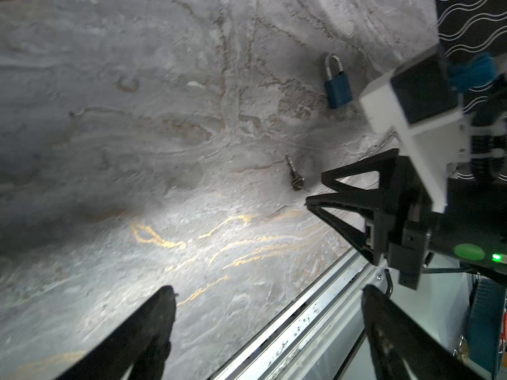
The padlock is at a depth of 27.4cm.
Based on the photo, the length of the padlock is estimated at 6.5cm.
